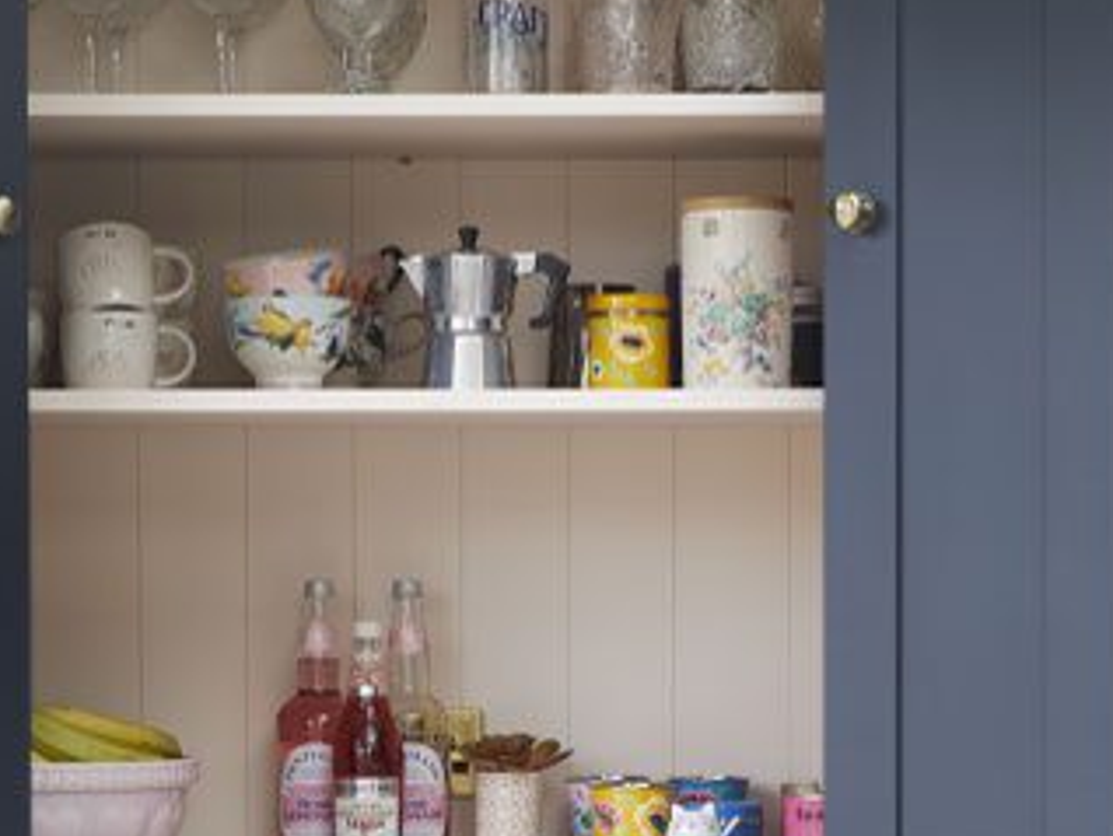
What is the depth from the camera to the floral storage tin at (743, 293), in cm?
269.5
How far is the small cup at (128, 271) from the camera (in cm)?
273.0
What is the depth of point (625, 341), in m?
2.773
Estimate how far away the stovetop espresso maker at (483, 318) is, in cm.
272.9
